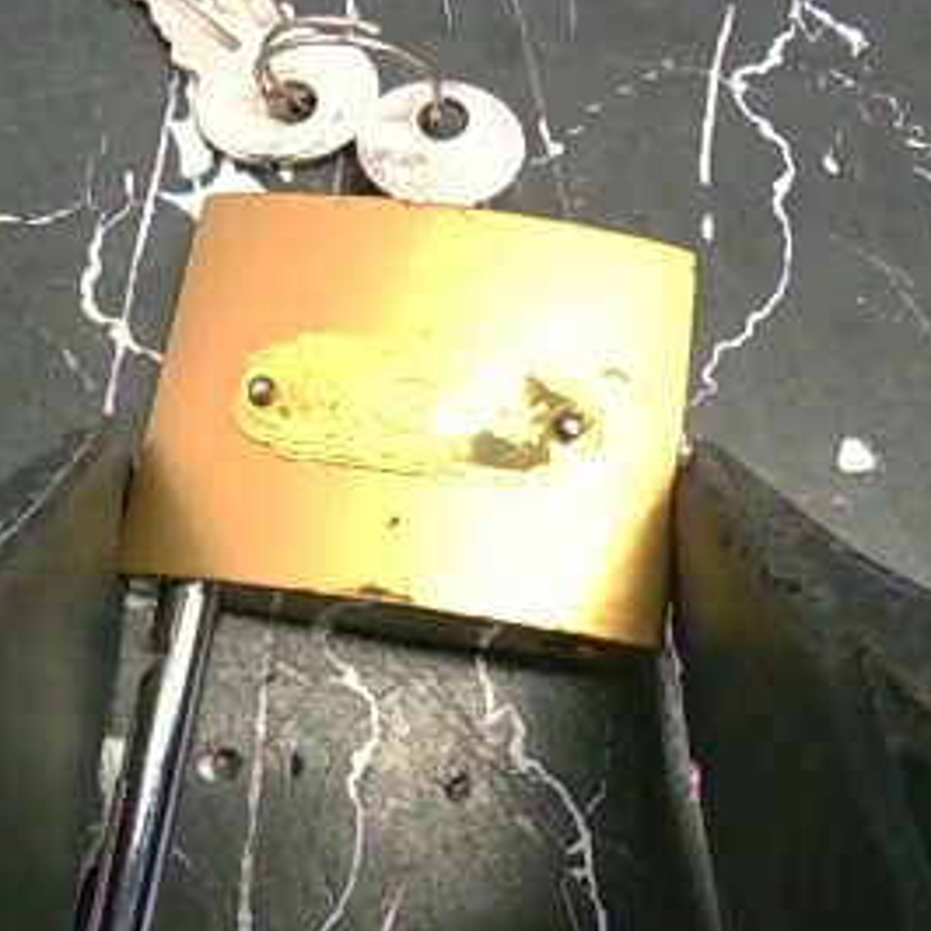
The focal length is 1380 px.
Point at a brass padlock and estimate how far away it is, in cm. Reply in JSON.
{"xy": [418, 418], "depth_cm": 14.1}
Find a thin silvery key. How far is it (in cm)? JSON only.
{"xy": [292, 117], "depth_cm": 17.1}
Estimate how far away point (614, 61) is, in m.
0.182
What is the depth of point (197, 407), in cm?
14.4
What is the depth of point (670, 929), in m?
0.142
